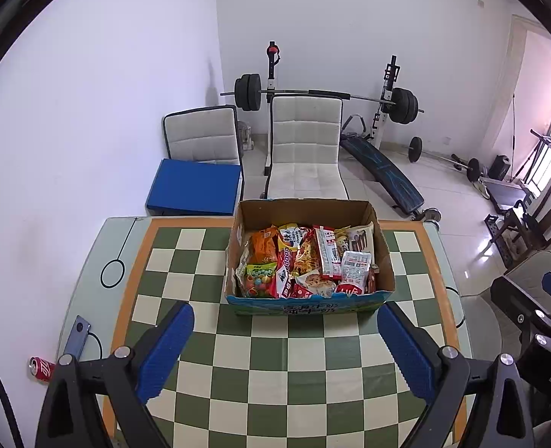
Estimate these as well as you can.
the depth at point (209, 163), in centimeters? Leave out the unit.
123.6
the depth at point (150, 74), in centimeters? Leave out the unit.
82.9
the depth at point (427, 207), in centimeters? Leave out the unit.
175.1
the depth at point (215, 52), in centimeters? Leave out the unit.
159.4
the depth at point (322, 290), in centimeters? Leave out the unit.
47.2
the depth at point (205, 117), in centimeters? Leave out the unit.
107.7
